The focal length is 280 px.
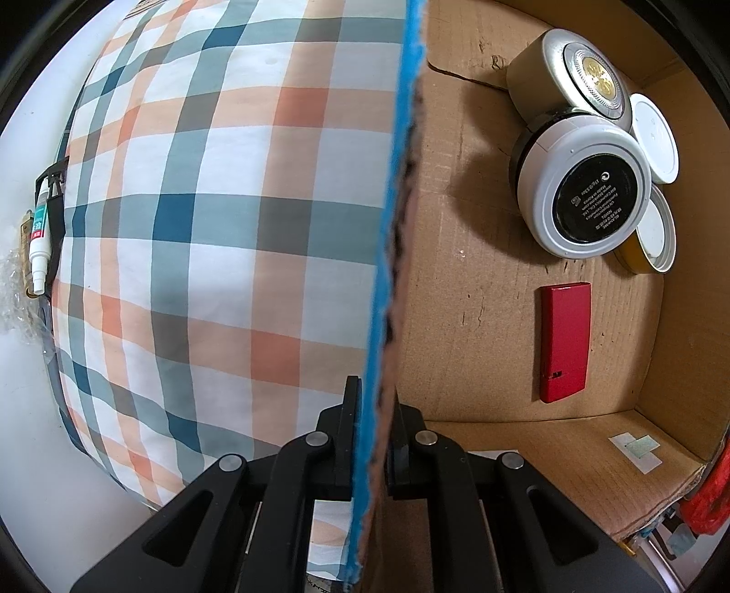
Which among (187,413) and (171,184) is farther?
(187,413)

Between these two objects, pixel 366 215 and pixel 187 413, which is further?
pixel 187 413

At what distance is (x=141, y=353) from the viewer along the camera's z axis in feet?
0.500

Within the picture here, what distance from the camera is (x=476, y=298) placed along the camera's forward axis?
0.472 ft

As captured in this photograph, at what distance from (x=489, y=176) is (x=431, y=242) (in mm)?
52

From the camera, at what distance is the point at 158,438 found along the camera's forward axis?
16.8 centimetres

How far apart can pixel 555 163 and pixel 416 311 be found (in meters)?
0.100

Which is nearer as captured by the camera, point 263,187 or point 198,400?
point 263,187

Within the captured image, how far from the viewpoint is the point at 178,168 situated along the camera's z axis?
133 mm

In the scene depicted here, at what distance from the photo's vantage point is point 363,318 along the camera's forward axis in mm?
147

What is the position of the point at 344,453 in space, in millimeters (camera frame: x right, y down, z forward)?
(-7, 42, 72)

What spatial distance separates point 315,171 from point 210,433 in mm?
184

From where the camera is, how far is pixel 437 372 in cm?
15.2

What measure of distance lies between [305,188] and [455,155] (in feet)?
0.273

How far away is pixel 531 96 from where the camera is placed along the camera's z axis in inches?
3.83

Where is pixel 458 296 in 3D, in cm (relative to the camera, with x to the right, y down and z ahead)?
(4.9, -0.5, 14.4)

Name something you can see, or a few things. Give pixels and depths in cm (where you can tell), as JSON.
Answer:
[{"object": "white tube", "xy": [38, 233]}, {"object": "flat red case", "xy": [565, 341], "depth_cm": 13.2}, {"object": "black label", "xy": [586, 189], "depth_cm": 8.5}]

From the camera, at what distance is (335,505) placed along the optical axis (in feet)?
0.524
